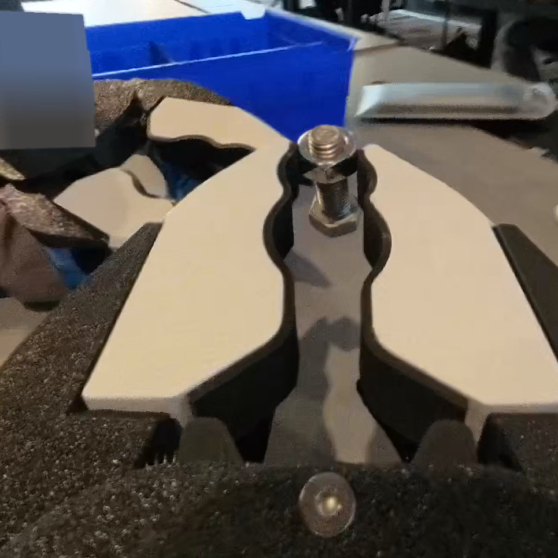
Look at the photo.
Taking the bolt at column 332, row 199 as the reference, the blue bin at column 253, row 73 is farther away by 8.1in.
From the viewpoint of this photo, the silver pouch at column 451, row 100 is 18.2in away.
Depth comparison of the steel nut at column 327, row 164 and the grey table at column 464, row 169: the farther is the grey table.
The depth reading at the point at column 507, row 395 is 2.5in.
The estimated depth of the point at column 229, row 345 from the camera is 2.9in.
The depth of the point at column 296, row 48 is 13.5in.
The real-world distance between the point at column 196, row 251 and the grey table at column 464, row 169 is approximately 13.8in.
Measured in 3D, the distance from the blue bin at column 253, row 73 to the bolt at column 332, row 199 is 9.9in.
